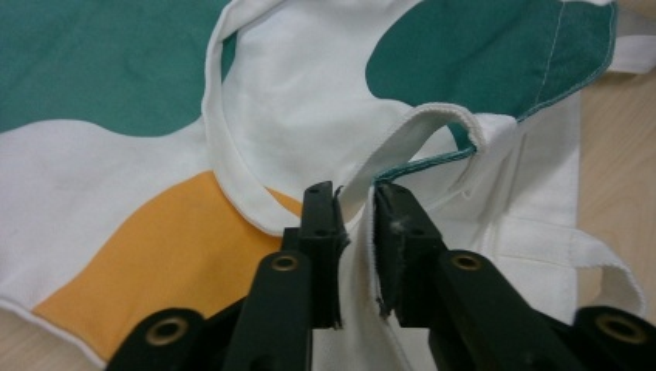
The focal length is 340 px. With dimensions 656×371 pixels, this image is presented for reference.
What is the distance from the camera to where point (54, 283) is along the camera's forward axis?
0.163 meters

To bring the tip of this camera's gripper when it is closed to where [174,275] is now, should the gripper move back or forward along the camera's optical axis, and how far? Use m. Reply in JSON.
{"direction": "forward", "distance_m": 0.053}

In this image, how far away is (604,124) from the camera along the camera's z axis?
0.221m

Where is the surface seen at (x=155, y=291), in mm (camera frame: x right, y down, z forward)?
(-84, 51, 162)

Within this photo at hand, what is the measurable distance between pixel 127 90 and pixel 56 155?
0.059 meters

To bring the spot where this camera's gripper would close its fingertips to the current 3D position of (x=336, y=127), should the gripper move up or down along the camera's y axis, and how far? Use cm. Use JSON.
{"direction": "up", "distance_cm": 4.2}

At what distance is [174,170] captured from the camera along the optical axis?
19.8cm

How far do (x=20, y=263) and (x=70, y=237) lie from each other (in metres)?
0.023

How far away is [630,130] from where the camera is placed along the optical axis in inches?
8.63

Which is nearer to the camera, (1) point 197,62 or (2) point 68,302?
(2) point 68,302

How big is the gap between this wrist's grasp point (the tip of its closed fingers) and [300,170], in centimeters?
8.4

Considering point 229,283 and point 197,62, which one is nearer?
point 229,283

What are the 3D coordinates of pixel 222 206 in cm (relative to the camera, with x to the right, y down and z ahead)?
(-5.9, 1.1, 18.6)

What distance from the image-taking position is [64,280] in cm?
16.3

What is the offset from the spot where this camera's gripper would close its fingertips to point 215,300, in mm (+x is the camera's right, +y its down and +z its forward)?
(-64, 48, 48)

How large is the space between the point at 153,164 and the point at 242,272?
8.9cm

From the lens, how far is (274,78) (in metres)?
0.217

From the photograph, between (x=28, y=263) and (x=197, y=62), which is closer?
(x=28, y=263)

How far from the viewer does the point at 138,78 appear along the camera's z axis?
0.746 feet

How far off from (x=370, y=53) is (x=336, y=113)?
58mm

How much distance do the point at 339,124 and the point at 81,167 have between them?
154 mm

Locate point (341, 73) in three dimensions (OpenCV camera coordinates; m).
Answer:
(0.009, -0.075, 0.223)

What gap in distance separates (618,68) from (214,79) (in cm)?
29.0

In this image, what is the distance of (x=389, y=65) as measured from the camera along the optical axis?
226mm

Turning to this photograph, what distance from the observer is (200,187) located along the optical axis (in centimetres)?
19.2
